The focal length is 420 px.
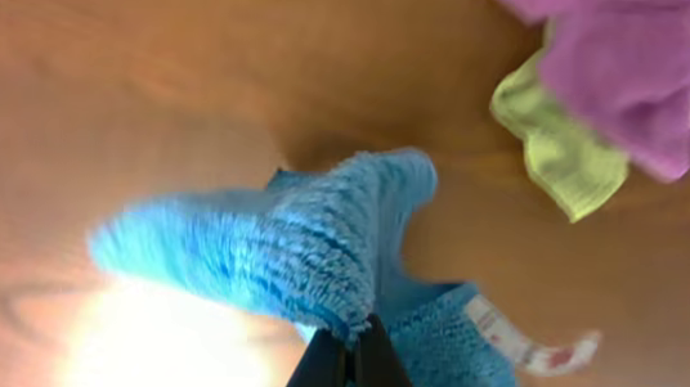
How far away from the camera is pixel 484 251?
39.2cm

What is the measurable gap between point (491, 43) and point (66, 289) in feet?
1.518

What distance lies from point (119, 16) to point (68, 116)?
0.106 metres

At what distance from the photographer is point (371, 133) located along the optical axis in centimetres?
39.3

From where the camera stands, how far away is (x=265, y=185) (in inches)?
15.33

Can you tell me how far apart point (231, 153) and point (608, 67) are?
33.6cm

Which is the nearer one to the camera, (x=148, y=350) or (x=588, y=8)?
(x=588, y=8)

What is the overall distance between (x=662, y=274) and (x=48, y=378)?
586 mm

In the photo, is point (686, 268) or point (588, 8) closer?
point (588, 8)

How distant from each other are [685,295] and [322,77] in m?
0.403

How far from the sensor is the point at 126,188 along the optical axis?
390 mm

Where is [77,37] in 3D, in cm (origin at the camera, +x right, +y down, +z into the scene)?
(-25.2, -14.7, 39.2)

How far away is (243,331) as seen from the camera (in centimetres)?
38.6

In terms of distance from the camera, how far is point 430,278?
0.391 metres

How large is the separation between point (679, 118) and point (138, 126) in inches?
19.22

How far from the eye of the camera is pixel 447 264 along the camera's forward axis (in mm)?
391

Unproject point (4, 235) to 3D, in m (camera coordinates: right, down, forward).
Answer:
(-0.318, 0.040, 0.387)

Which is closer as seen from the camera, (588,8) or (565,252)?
(588,8)

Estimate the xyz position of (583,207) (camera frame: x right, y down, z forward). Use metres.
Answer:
(0.212, 0.013, 0.367)

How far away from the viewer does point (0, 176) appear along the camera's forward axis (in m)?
0.388

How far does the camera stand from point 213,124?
15.43 inches
